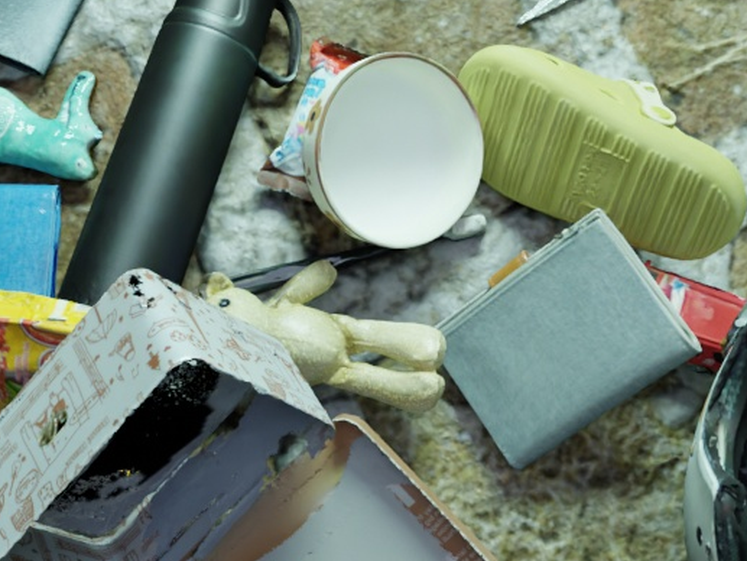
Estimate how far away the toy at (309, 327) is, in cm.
78.3
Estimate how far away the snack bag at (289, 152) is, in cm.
82.9
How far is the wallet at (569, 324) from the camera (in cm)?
78.0
